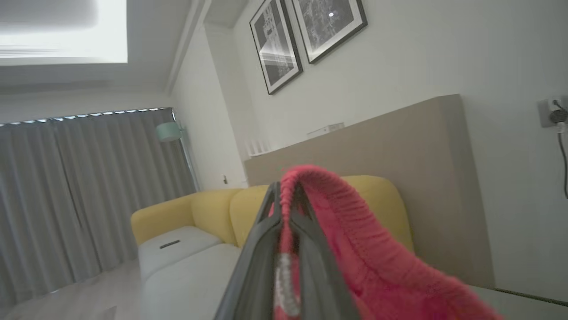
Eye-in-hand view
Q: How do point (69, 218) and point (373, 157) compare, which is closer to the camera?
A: Point (373, 157).
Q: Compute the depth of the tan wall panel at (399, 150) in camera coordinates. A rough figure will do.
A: About 83 centimeters.
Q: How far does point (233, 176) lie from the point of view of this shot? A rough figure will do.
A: About 216 centimeters.
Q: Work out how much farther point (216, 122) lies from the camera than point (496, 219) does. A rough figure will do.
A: About 136 centimeters.
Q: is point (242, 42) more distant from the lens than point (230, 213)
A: Yes.
